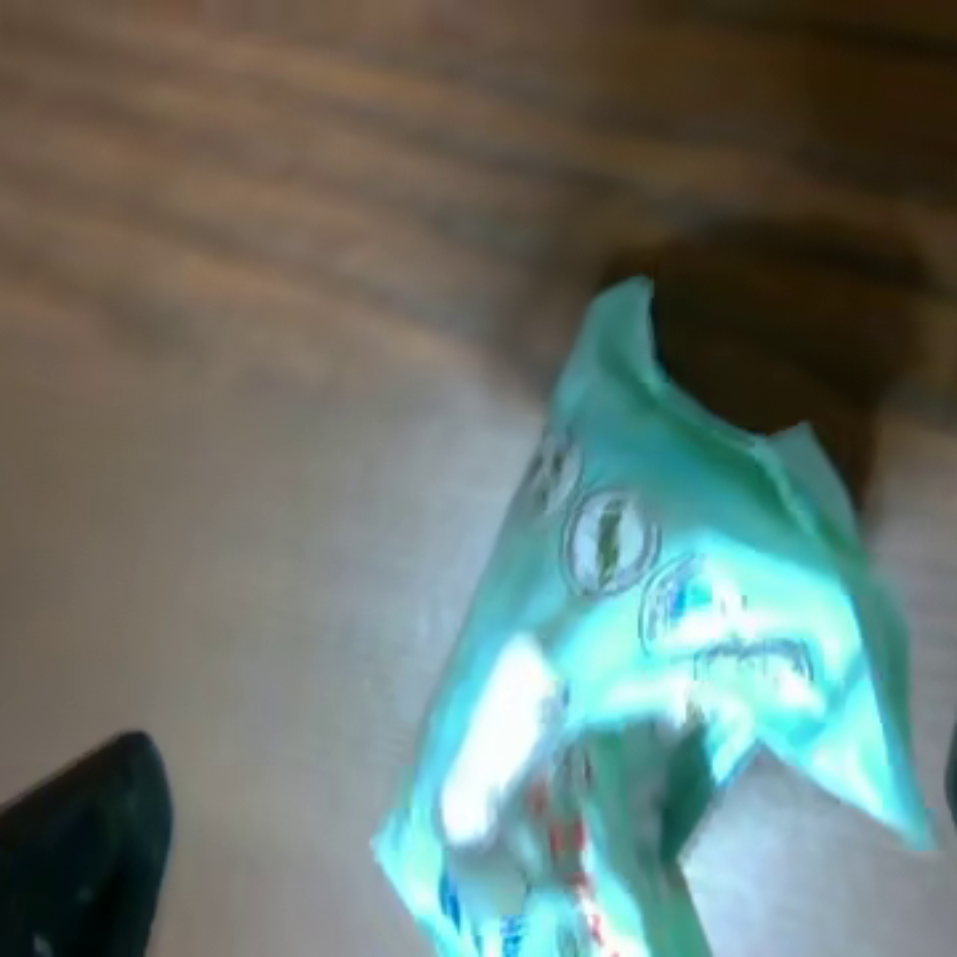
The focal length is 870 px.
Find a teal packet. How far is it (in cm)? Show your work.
Location: (676, 639)
Endpoints: (476, 591), (910, 765)
Span in the image = √((910 − 476)² + (765 − 591)²) = 468 px
Real span ≈ 5.5 cm
Distance = focal length × real span / span in the image = 870 × 5.5 / 468 = 10.2 cm
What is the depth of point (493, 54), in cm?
12.7
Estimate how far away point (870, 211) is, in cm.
11.9
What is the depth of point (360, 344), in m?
0.15
